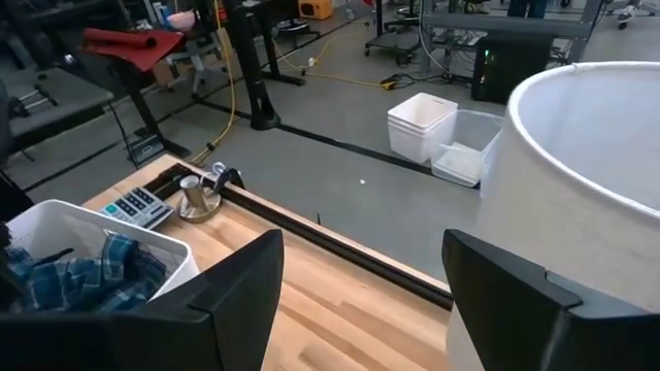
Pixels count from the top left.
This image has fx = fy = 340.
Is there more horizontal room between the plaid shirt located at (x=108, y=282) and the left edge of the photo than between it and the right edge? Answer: no
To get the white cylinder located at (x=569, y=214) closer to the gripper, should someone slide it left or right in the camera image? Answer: left
